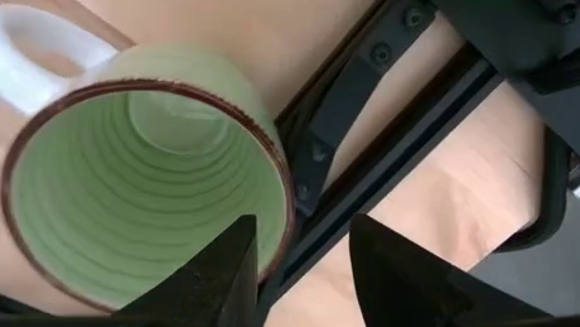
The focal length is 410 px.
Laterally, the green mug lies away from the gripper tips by 73 millimeters left.
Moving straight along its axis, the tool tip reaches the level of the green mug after 96 millimeters.
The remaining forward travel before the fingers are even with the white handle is 27 millimeters.
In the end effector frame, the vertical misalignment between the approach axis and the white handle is 34 millimeters up.
